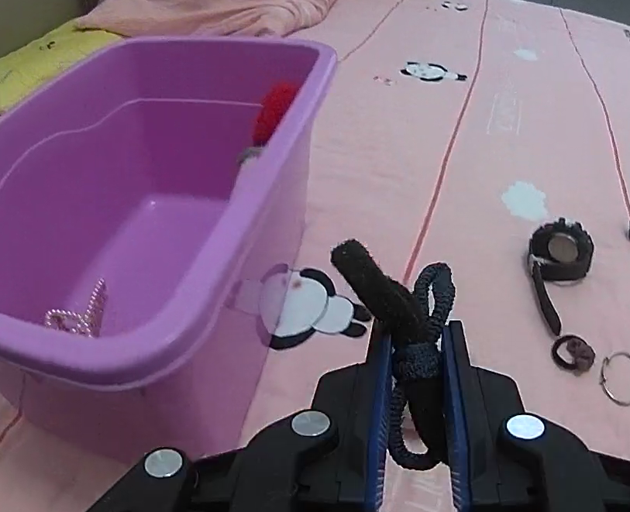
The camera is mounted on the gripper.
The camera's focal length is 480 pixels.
(1) Work out how much farther point (601, 38) lies from the camera than point (357, 328) does.
(A) 2004 mm
(B) 1153 mm
(C) 664 mm
Solution: C
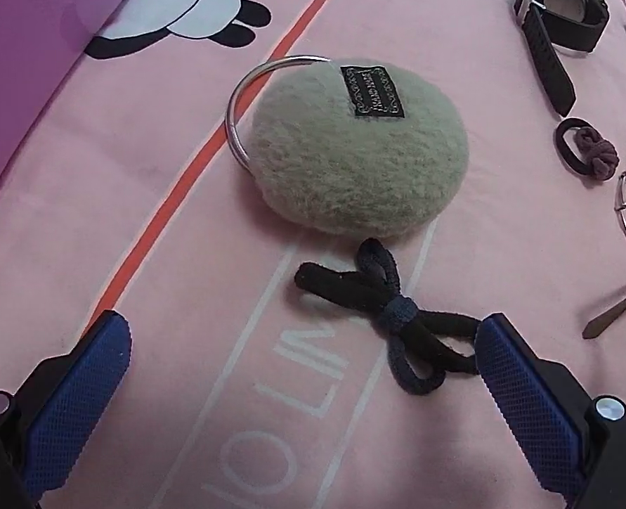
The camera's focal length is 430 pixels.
(2) Work out how much farther point (336, 261) lies from the camera than point (45, 394) does.
(A) 79 mm
(B) 42 mm
(C) 146 mm
Solution: A
